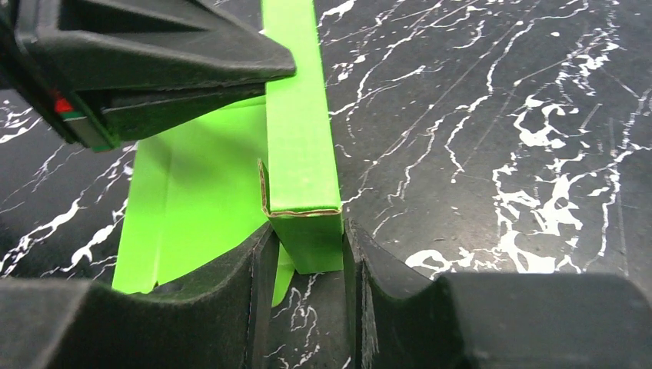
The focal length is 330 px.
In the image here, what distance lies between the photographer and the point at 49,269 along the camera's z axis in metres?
0.197

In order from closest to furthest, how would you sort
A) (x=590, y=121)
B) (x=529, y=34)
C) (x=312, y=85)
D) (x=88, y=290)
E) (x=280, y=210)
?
(x=88, y=290), (x=280, y=210), (x=312, y=85), (x=590, y=121), (x=529, y=34)

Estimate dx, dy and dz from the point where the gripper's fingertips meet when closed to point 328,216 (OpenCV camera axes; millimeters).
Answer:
(9, -8, -39)

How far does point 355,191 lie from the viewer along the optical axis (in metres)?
0.201

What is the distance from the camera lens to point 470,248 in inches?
6.95

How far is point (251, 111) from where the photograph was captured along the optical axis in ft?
0.777

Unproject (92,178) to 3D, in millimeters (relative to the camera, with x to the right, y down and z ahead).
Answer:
(-161, -6, 227)

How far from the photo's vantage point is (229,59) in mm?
127

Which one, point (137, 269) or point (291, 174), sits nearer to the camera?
point (291, 174)

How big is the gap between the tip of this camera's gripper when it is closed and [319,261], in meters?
0.020

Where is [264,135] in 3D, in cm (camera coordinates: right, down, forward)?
(-4.2, -3.5, 22.6)

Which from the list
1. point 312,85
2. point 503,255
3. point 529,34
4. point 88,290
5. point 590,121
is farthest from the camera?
point 529,34

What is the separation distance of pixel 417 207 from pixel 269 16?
0.412ft

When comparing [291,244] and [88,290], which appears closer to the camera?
[88,290]

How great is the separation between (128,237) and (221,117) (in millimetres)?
99

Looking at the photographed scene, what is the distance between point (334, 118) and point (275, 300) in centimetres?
12.4

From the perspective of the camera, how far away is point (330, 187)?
0.110 meters

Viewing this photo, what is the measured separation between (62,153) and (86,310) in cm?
27.1

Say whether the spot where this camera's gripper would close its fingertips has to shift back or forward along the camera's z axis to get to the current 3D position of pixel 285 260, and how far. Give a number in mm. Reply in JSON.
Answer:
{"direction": "forward", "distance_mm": 33}

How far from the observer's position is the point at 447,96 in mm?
228

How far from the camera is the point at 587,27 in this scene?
246 millimetres

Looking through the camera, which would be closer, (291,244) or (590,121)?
(291,244)

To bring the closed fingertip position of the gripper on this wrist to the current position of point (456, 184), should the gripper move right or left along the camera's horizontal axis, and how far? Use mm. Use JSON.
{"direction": "right", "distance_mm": 84}

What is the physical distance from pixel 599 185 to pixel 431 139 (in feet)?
0.312

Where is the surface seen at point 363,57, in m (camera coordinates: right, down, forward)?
(0.028, -0.101, 0.257)

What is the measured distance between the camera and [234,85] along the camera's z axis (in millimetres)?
135

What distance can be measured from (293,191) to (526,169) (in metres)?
0.155
